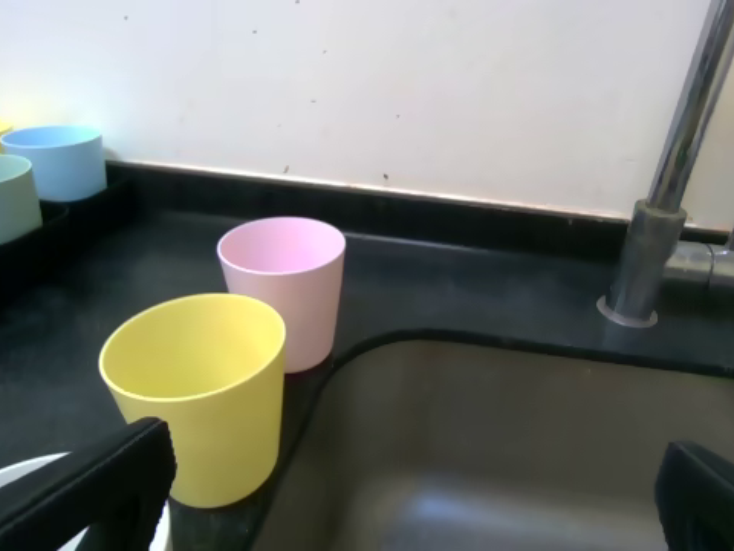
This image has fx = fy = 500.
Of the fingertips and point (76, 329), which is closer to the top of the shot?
point (76, 329)
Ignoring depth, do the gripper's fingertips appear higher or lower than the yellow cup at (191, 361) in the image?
lower
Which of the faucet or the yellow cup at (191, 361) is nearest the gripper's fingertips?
the yellow cup
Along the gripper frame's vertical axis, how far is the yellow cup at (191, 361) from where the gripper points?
down: 8.2 cm
